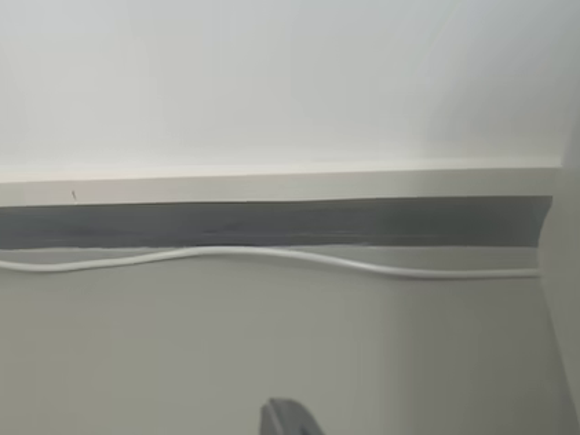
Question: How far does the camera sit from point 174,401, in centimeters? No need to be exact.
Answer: 43 centimeters

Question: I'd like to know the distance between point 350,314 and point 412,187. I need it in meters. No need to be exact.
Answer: 0.10 meters

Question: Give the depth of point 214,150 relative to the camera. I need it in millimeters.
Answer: 507 millimeters

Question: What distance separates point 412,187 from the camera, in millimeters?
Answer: 521 millimeters

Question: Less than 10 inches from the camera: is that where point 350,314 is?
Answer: no

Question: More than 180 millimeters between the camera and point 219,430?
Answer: yes

